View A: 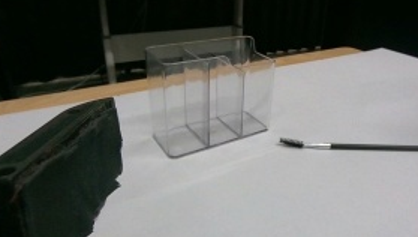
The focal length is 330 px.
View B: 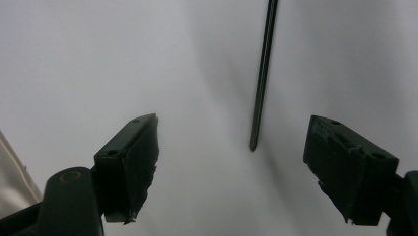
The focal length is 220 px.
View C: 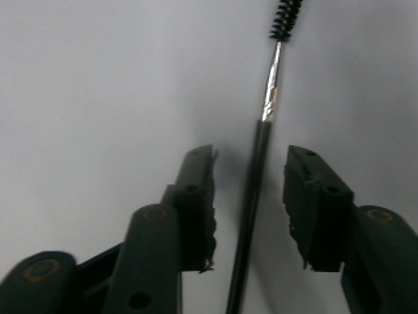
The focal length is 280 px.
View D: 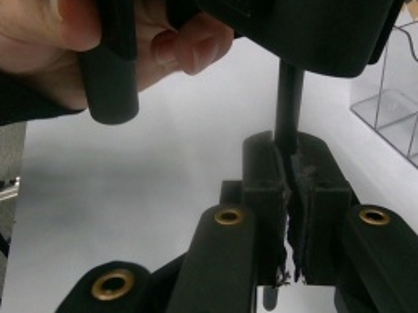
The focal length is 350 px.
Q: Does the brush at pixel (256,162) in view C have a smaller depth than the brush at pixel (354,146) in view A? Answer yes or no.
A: yes
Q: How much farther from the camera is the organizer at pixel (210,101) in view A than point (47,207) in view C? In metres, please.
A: 0.207 metres
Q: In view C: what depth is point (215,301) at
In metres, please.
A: 0.125 metres
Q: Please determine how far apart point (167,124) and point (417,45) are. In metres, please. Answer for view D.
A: 0.240 metres
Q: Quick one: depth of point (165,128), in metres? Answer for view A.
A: 0.326 metres
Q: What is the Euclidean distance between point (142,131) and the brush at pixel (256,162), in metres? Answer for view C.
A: 0.047 metres
